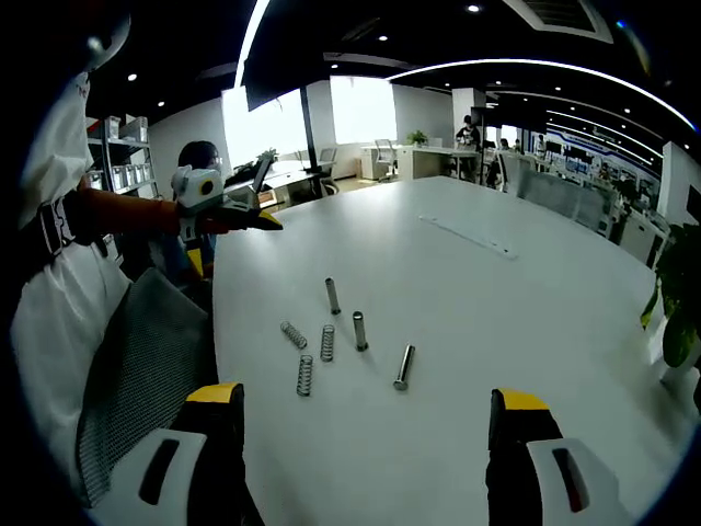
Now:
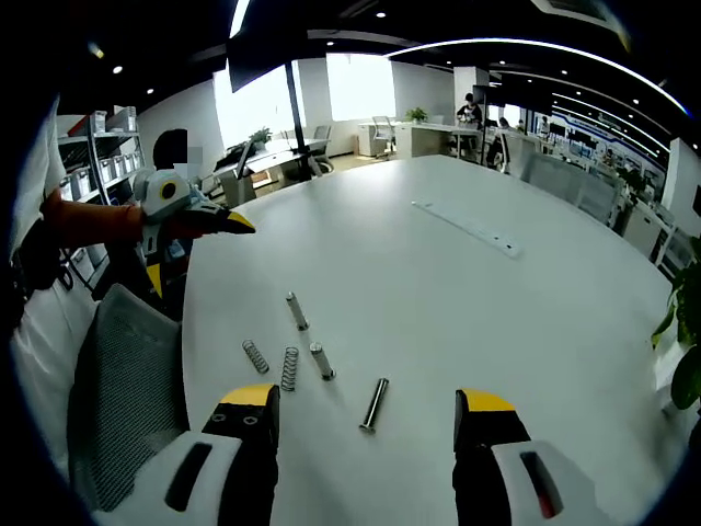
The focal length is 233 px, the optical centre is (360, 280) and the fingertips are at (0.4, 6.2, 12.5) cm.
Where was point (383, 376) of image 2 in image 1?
[410, 343]
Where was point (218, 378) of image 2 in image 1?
[255, 354]
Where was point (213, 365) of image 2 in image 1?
[249, 343]
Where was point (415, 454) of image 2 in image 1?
[443, 405]
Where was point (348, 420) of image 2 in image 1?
[382, 382]
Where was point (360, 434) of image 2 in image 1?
[394, 390]
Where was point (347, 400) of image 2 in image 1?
[380, 367]
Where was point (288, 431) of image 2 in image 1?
[327, 394]
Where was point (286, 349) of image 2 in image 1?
[323, 326]
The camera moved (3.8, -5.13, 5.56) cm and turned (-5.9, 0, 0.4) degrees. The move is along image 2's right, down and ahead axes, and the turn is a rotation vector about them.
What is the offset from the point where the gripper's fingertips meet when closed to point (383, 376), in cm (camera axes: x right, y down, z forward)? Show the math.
In image 1: (410, 343)
Lens distortion: small
Without the rotation = (410, 343) rotated by (5.9, 0, -0.4) degrees = (409, 318)
Disparity in y = 318 - 376 = -58 px
Pixels from centre = 318 - 280 = 38 px
Depth = (focal length × move down - pixels from centre × move ahead) / disparity = (233 × (-5.13) - 38 × 5.56) / (-58) = (-1195.29 - 211.28) / (-58) = -1406.57 / (-58) = 24.3 cm
Right of the camera ≈ 2.6 cm
Down from the camera ≈ 10.6 cm
From the fingertips = (right, down, depth) - fingertips = (2.6, 10.6, 24.3) - (0.4, 6.2, 12.5) = (2.2, 4.4, 11.8) cm
Would closing now pinch that exact spot? no
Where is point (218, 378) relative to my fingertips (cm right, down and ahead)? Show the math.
In image 1: (255, 354)
Lens distortion: too large to triangulate
Depth ≈ 23.8 cm
Right of the camera ≈ -18.2 cm
Down from the camera ≈ 12.6 cm
From the fingertips = (right, down, depth) - fingertips = (-18.2, 12.6, 23.8) - (0.4, 6.2, 12.5) = (-18.6, 6.4, 11.3) cm
Would closing now pinch that exact spot? no
